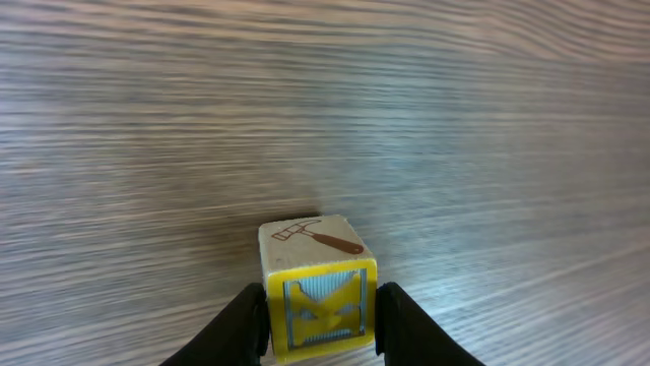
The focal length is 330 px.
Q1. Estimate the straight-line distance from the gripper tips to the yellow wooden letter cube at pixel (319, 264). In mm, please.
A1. 16 mm

